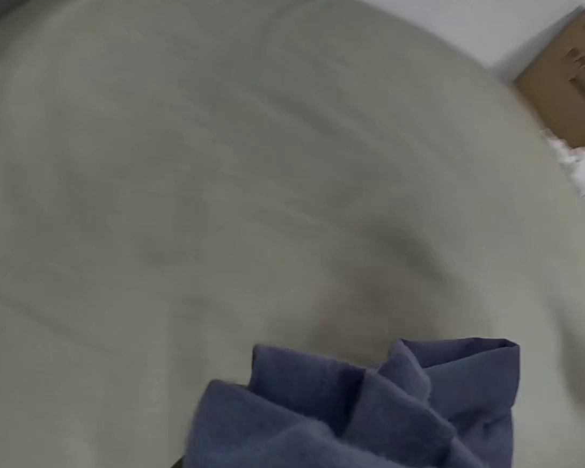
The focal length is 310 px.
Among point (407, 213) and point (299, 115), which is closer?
point (407, 213)

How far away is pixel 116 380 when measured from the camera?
0.12m

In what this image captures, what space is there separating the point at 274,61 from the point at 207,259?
25.3 centimetres

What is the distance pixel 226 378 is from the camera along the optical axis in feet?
0.43

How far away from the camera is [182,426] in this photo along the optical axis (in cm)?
11.4

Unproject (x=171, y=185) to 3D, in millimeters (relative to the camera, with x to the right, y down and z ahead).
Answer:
(-76, -33, 185)

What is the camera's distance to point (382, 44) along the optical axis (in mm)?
474

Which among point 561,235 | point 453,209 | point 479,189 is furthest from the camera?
point 561,235

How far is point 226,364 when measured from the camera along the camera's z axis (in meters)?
0.14

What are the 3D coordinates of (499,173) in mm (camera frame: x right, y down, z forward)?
(271, -96, 344)

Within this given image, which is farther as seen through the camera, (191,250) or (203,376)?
(191,250)

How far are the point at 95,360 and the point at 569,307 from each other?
44.6 cm

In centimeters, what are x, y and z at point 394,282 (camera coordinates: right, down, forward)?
(6.7, 3.0, 19.1)

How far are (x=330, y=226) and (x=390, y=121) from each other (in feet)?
0.58

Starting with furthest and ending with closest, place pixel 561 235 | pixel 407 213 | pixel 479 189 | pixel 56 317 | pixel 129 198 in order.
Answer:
pixel 561 235 → pixel 479 189 → pixel 407 213 → pixel 129 198 → pixel 56 317

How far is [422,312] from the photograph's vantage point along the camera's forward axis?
184mm

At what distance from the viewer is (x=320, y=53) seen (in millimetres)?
356

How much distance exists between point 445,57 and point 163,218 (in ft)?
2.50

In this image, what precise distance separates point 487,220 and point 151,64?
0.36 meters

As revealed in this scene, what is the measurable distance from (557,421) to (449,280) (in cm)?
18.0

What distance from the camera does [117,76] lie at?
236 mm

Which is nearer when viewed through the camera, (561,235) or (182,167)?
(182,167)

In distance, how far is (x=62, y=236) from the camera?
5.81 inches
